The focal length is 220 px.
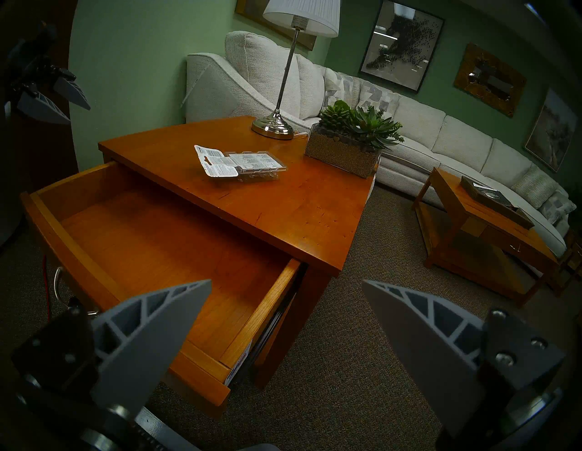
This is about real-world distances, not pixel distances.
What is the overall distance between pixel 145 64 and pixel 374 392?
1.523m

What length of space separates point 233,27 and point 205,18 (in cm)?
24.0

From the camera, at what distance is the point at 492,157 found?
2.204m

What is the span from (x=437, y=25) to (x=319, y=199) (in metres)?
3.208

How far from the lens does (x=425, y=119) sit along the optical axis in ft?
7.756

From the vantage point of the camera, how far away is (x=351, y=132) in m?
0.584

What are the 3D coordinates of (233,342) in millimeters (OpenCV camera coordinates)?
(-54, 120, 214)

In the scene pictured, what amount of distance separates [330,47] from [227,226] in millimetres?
3097

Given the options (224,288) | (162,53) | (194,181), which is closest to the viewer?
(224,288)

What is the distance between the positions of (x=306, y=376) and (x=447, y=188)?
1529 millimetres

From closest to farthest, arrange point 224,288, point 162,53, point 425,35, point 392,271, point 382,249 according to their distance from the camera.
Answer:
point 224,288, point 162,53, point 392,271, point 382,249, point 425,35

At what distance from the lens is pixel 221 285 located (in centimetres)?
35.0

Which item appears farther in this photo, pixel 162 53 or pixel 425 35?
pixel 425 35

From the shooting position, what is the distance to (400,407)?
67.2 centimetres

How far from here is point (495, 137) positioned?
2293mm

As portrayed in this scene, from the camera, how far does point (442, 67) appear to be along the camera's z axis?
86.61 inches

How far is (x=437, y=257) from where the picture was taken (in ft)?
4.367

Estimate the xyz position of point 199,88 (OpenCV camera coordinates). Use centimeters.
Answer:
(-39.8, -61.3, 93.5)

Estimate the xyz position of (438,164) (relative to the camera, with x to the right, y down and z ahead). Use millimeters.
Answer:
(1489, -582, 2016)

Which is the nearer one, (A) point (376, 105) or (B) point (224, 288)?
(B) point (224, 288)

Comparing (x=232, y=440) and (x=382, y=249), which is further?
(x=382, y=249)

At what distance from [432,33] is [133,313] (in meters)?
3.467

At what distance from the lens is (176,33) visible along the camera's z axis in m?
0.787
